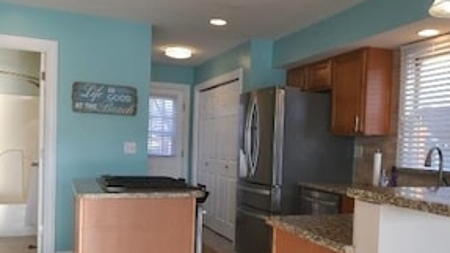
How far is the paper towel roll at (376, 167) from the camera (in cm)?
389.3
